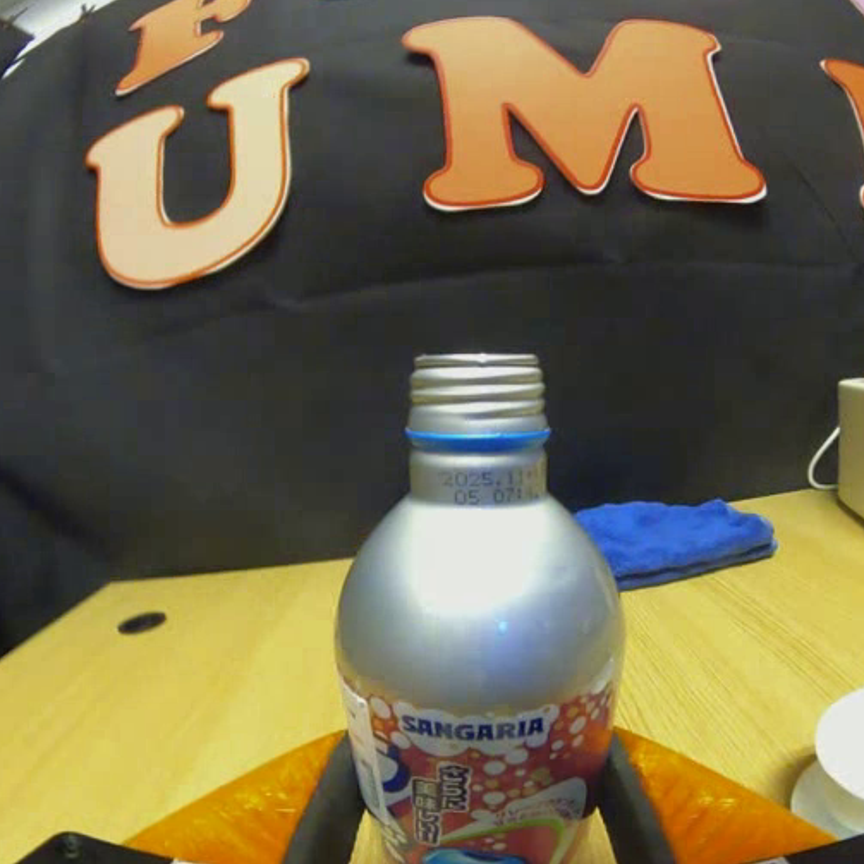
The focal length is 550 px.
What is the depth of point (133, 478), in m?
0.573
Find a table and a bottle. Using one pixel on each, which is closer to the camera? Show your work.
Table: at (193, 703), depth ≈ 34.2 cm
Bottle: at (478, 651), depth ≈ 9.0 cm
Depths: 9.0 < 34.2
Answer: bottle
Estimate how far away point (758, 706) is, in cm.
25.7
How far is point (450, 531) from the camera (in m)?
0.098
